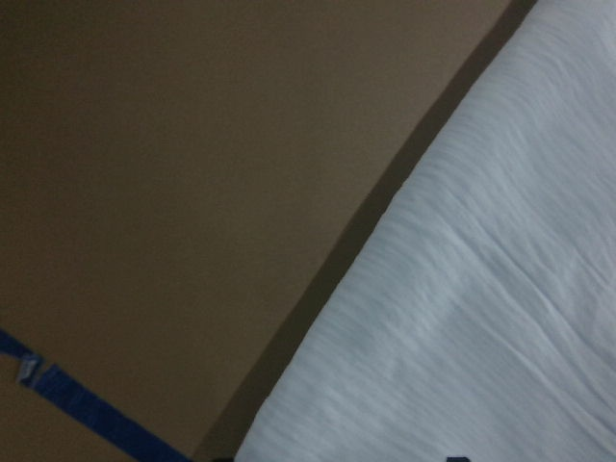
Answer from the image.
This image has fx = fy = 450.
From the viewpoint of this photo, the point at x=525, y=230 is 0.212 m away.
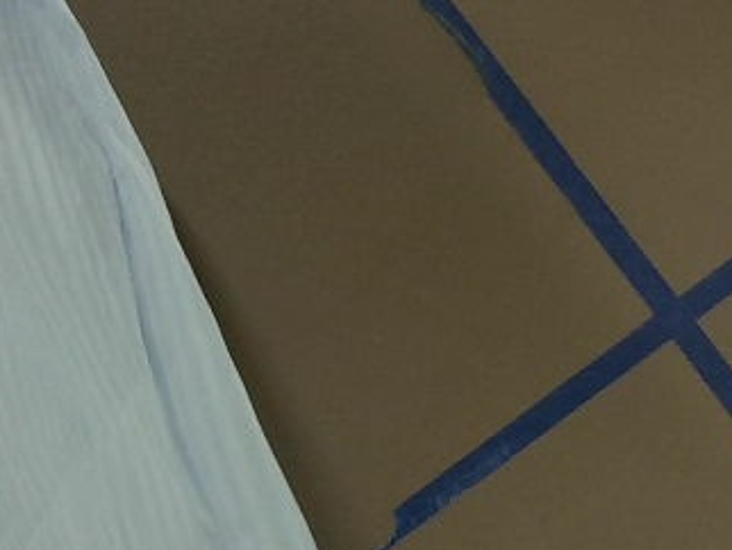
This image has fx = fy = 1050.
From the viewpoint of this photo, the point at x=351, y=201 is 0.373 m away.
